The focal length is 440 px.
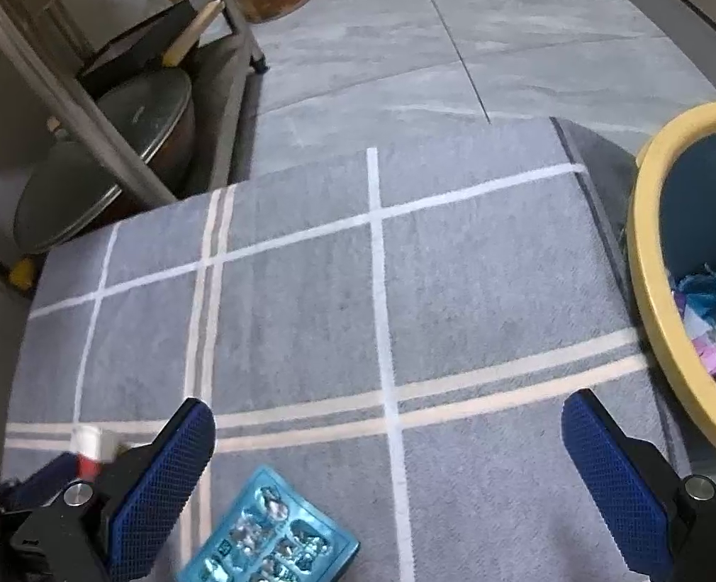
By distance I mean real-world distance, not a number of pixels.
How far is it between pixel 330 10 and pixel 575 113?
0.701 metres

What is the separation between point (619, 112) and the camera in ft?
1.788

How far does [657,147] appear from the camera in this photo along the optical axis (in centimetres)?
20.2

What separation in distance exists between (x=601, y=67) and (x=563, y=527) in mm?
737

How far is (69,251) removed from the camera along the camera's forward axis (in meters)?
0.382

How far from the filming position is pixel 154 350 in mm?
287

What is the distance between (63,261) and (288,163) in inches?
15.88

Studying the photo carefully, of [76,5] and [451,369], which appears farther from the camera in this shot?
[76,5]

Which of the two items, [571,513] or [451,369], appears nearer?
[571,513]

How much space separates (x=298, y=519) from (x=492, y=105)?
2.079 ft

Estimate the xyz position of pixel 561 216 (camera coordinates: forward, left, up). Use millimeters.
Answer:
(238, -121, 44)

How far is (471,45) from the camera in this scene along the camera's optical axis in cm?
71.0

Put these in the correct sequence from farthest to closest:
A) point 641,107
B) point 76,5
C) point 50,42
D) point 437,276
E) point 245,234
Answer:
point 76,5 > point 50,42 > point 641,107 > point 245,234 > point 437,276

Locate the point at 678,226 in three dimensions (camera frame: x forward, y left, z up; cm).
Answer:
(28.0, -25.7, 5.1)

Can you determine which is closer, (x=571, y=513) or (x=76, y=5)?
(x=571, y=513)

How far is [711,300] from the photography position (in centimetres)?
31.9

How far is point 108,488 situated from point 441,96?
0.715 meters

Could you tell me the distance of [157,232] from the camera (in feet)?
1.122

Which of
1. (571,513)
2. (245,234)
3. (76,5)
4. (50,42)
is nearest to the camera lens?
(571,513)

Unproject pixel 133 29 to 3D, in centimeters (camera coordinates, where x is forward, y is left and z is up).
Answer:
(69.8, 47.8, 53.2)

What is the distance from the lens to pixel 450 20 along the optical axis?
0.773m

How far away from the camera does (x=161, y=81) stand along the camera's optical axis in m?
0.510

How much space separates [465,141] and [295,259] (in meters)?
0.142
